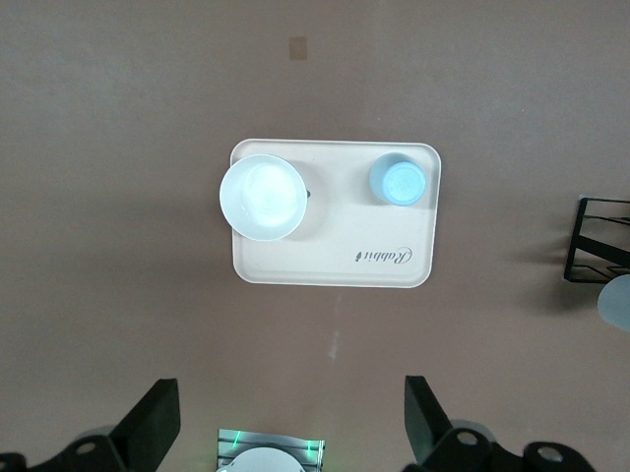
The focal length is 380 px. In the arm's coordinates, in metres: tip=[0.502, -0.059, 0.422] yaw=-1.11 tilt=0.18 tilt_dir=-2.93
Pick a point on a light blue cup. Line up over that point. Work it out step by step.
Light blue cup: at (397, 179)
Spot straight below the gripper: (323, 207)
Offset right in the image ≈ 0.096 m
Offset up in the image ≈ 0.051 m
Image right, in the arm's axes = (cos(yaw), sin(yaw)) = (cos(-1.11), sin(-1.11)) = (0.445, -0.896)
Image up, in the arm's axes = (-sin(yaw), cos(yaw)) = (0.896, 0.445)
Move = offset right × image right + offset up × image up = 0.096 × (0.445, -0.896) + 0.051 × (0.896, 0.445) = (0.088, -0.063) m
New position = tip + move = (0.502, -0.059) + (0.088, -0.063) = (0.590, -0.122) m
Length of the move = √(0.088² + (-0.063)²) = 0.108 m
Lined up already (within 0.02 m)? 0.108 ≥ 0.02, so no
